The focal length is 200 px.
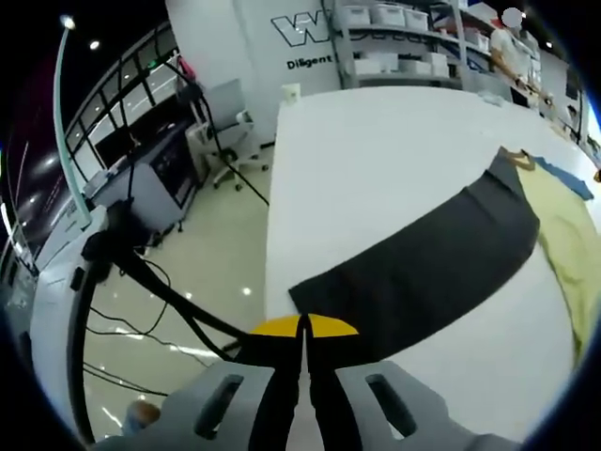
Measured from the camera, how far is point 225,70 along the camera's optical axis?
1.533 metres

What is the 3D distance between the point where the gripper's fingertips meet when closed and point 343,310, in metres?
0.042

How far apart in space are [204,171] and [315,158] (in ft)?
7.080

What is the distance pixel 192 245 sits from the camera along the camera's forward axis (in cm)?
141.7

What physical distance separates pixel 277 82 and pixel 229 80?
0.584 m

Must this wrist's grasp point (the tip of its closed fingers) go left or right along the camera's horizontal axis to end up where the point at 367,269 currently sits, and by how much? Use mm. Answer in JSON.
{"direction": "right", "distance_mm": 58}

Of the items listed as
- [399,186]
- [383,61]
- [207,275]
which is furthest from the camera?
[383,61]

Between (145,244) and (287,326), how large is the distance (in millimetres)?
2187

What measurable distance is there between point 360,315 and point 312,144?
1.044 ft

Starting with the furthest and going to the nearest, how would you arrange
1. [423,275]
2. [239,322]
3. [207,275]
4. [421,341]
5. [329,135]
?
[207,275], [239,322], [329,135], [423,275], [421,341]

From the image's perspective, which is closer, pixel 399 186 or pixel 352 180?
pixel 399 186

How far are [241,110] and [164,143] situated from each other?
2.651 feet

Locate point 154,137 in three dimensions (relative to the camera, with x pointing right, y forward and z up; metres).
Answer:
(-1.681, 1.613, 0.977)

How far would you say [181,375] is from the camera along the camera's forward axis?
2.417 feet

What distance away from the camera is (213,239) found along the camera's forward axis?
1406 mm

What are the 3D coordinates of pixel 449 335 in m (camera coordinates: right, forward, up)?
(0.113, 0.106, -0.086)

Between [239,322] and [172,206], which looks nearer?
[239,322]

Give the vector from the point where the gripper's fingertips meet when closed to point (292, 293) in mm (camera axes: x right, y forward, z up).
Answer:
(-8, 41, -9)

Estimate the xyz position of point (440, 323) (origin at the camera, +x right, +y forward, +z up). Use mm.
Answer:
(107, 115, -77)

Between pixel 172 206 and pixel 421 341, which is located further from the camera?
pixel 172 206

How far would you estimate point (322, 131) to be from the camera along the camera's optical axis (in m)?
0.400

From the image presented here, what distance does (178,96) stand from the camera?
147.3 centimetres

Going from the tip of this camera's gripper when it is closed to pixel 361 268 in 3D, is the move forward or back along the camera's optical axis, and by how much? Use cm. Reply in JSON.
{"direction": "forward", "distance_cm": 4.3}

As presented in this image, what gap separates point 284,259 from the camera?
0.643 feet

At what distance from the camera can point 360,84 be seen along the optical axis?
6.291ft

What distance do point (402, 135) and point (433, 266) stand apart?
282 mm

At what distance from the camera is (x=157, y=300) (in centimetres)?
115.5
